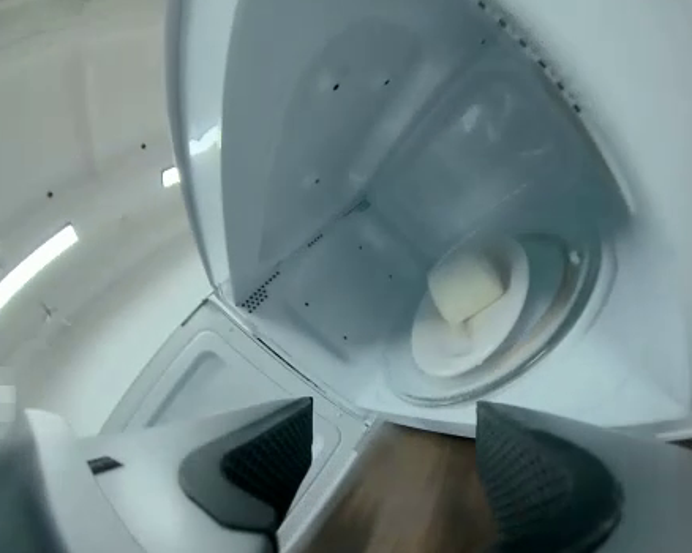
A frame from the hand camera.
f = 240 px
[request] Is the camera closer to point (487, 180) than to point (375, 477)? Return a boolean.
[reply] false
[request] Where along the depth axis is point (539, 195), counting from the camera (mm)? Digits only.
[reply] 215
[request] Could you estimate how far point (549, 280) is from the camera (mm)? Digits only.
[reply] 131
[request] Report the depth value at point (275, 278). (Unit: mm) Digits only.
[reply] 285
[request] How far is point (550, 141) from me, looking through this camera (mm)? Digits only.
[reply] 174
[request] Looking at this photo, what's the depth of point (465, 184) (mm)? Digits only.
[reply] 281
